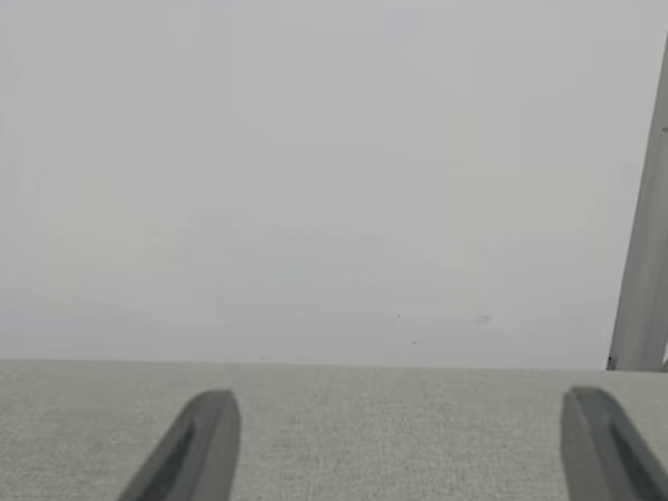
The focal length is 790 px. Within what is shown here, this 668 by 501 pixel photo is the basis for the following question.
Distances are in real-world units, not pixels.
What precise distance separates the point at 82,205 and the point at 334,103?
195 mm

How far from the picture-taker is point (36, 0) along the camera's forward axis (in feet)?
1.692

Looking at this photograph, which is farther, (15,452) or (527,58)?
(527,58)

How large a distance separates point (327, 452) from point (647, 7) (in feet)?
1.199

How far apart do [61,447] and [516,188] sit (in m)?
0.359

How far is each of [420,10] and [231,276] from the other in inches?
9.29

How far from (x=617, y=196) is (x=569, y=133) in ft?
0.208

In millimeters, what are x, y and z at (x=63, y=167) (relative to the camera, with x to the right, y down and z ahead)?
(-188, -58, 564)

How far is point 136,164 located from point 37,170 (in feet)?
0.227

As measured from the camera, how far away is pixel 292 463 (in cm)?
34.2

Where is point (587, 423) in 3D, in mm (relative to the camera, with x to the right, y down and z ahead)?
(31, 21, 93)

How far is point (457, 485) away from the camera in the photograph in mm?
330

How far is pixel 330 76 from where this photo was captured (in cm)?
53.6

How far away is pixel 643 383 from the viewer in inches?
16.74

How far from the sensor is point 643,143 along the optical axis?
1.823ft

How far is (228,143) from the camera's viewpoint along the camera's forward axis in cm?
55.6

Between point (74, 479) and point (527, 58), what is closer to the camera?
point (74, 479)

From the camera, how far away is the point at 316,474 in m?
0.336

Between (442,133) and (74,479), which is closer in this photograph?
(74,479)

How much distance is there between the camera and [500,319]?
61.6 centimetres

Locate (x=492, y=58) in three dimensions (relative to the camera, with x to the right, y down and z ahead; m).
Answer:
(0.108, -0.129, 0.530)
